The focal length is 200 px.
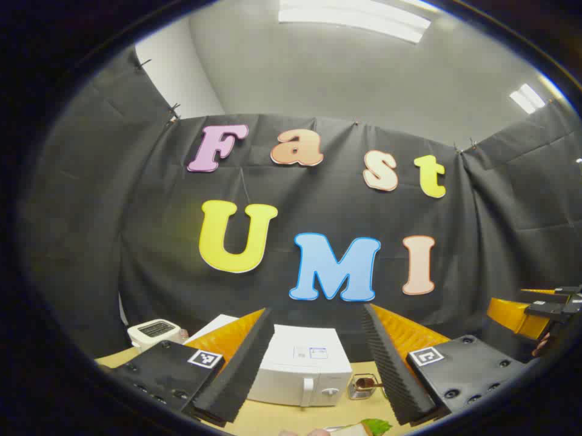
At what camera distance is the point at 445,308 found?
60.9cm

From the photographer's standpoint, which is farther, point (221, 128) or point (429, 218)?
point (221, 128)

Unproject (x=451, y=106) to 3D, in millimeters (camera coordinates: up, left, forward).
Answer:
(1558, -1823, 1315)

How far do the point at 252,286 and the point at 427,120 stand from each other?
2.720 m

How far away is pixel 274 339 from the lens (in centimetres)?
48.8

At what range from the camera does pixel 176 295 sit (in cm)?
70.6

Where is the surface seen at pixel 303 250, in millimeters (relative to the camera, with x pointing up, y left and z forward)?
(-150, -49, 778)

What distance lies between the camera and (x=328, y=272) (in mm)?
750

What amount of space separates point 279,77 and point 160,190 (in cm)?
195.4

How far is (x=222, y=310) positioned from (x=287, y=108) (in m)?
2.589

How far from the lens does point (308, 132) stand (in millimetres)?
936

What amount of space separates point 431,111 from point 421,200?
73.10 inches

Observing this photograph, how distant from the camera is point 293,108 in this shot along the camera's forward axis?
2.201 m

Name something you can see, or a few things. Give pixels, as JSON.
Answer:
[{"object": "food", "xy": [363, 428]}]

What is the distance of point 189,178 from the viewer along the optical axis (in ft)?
2.891

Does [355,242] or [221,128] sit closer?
[355,242]

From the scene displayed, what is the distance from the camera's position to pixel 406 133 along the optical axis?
96.4 centimetres
